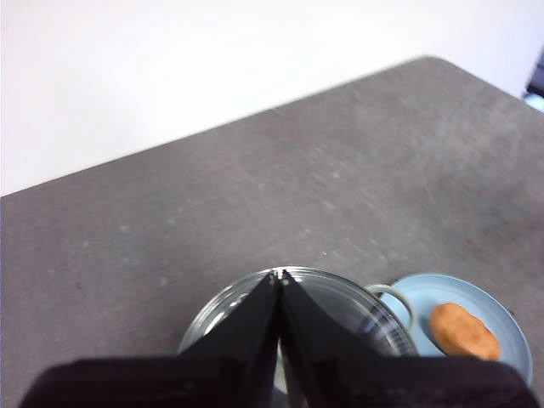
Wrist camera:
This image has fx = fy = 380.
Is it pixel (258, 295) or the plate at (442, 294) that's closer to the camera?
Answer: Pixel (258, 295), by the look of it.
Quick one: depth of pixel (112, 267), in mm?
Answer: 634 mm from the camera.
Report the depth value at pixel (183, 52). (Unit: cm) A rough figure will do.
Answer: Roughly 75 cm from the viewpoint.
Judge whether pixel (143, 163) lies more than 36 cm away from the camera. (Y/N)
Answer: Y
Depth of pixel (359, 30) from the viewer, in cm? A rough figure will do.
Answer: 95 cm or so.
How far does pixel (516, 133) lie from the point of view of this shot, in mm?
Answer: Looks like 880 mm.
